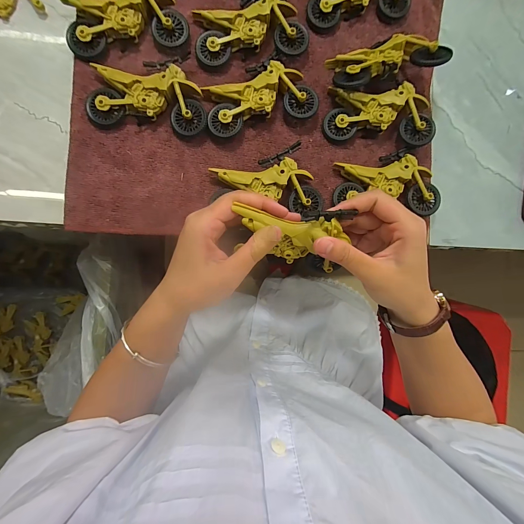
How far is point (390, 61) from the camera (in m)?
0.267
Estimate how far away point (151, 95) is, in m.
0.257
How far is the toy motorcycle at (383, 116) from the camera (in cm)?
28.7
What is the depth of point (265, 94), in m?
0.266
